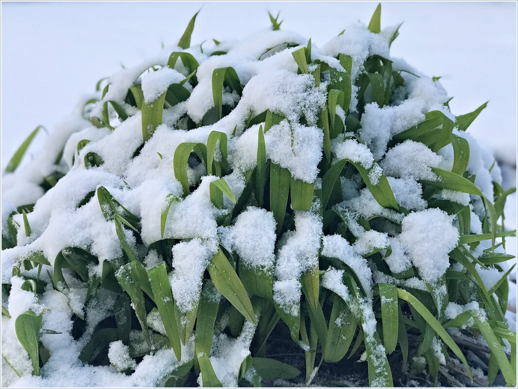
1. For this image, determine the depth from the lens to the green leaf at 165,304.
~61.2 cm
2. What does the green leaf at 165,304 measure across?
~1.5 cm
